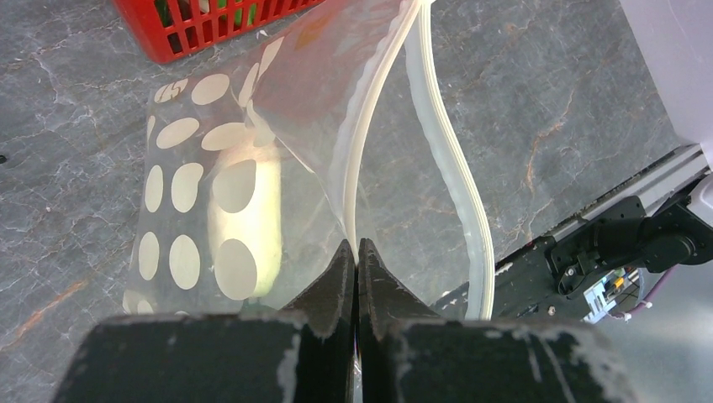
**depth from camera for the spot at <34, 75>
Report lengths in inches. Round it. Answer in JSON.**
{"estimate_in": 12}

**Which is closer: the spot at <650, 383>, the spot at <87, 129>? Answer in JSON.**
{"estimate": "spot at <87, 129>"}

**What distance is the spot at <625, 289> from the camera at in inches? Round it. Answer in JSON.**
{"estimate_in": 20}

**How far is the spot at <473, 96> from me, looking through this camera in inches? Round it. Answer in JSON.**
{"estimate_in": 18}

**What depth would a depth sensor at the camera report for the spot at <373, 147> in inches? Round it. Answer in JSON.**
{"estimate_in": 15}

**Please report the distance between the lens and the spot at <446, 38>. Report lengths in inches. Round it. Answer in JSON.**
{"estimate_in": 18}

